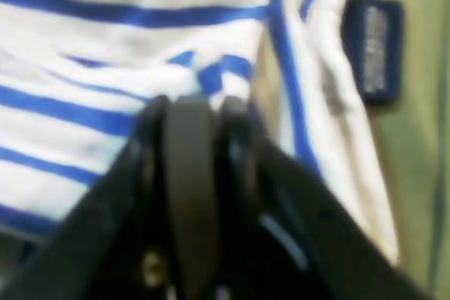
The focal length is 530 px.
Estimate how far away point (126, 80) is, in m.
0.15
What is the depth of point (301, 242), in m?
0.08
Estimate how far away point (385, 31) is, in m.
0.17
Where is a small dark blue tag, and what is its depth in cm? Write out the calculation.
Location: (374, 51)
Edge pixels: (346, 51), (402, 51)
Apparent span = 402 - 346 = 56 px
Physical span: about 1.8 cm
Distance = focal length * physical span / apparent span = 530 * 1.8 / 56 = 17.0 cm
